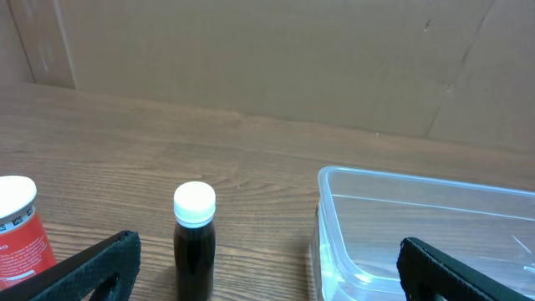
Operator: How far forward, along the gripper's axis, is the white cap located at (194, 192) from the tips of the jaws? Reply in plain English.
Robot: About 0.093 metres.
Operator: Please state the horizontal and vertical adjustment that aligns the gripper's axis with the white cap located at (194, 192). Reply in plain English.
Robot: You'd move 0.053 metres left and 0.042 metres down.
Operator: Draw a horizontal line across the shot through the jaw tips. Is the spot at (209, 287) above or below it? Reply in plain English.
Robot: In the shot, the spot at (209, 287) is below the jaw tips.
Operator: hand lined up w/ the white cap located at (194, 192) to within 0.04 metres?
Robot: No
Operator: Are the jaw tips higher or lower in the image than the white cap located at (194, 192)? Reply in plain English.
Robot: The jaw tips are lower in the image.
